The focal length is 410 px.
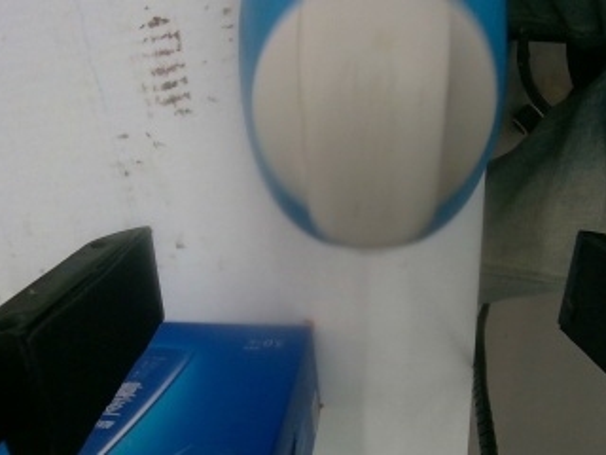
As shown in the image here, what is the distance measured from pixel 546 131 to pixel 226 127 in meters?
0.349

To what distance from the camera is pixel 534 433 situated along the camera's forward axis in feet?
3.790

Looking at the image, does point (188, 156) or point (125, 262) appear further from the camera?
point (188, 156)

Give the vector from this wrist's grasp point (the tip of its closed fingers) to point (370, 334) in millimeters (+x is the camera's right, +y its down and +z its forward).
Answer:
(47, 89, 255)

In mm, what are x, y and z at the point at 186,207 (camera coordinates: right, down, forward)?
(-100, -17, 357)

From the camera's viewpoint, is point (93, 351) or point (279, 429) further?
point (279, 429)

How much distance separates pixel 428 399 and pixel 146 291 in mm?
360

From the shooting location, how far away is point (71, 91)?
1.119 feet

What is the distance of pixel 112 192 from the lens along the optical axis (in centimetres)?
36.6

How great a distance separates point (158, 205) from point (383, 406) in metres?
0.282

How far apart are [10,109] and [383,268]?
0.343 m

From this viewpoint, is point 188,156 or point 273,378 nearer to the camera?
point 273,378

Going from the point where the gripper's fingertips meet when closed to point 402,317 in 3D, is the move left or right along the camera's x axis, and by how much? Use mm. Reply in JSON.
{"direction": "right", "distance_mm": 73}

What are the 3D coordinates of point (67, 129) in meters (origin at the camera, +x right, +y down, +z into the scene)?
(-0.199, -0.082, 0.353)

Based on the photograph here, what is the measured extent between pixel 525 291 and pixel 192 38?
0.412m

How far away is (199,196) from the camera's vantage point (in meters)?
0.352

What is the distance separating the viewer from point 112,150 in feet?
1.155

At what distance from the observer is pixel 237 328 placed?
1.244 ft

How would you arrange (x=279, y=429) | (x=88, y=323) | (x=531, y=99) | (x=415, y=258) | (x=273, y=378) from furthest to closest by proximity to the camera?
1. (x=531, y=99)
2. (x=415, y=258)
3. (x=273, y=378)
4. (x=279, y=429)
5. (x=88, y=323)

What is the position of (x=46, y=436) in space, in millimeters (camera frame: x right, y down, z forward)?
(-39, 32, 64)

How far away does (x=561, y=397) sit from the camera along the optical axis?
1098 millimetres

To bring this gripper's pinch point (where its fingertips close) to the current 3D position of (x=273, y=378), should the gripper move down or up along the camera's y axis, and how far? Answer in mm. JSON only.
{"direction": "down", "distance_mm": 107}

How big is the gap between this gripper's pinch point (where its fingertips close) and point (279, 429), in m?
0.200

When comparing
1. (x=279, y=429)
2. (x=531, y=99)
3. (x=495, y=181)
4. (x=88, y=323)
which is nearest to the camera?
(x=88, y=323)

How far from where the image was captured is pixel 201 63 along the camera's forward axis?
314 mm

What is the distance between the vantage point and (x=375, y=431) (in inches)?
16.01

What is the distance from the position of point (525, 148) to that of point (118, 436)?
0.463 m
